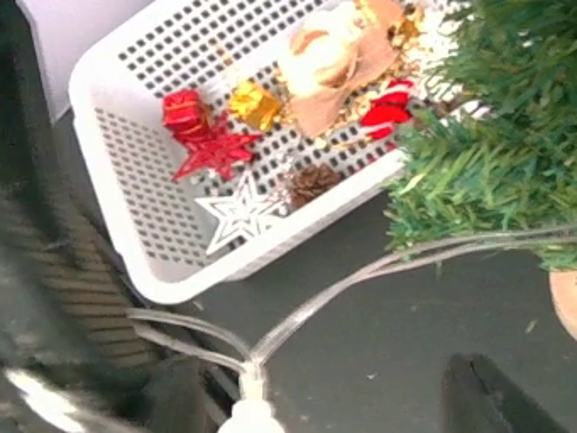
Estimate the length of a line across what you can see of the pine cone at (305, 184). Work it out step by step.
Physical span ~ 4.0 cm
Opposite edges: (290, 195), (331, 169)
Span in the image = sqrt((331 - 290)**2 + (195 - 169)**2) = 49 px
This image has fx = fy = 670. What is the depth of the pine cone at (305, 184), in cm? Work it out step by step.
Depth = focal length * physical span / span in the image = 670 * 4.0 / 49 = 54.7 cm
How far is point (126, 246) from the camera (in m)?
0.50
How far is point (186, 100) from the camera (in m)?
0.62
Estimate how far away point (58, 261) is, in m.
0.08
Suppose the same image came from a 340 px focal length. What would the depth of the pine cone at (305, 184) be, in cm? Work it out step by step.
Depth = focal length * physical span / span in the image = 340 * 4.0 / 49 = 27.8 cm
